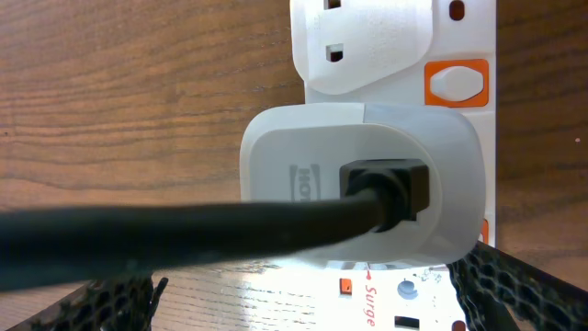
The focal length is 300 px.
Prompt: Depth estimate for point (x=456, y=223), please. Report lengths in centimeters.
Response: 7.1 centimeters.

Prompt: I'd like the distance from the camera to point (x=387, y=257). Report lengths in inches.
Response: 3.0 inches.

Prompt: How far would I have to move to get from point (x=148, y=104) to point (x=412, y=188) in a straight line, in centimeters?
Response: 15.5 centimeters.

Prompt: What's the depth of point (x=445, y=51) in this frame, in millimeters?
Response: 95 millimeters.

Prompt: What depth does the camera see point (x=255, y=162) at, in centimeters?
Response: 8.5 centimeters.

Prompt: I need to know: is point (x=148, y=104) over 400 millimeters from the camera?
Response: No.

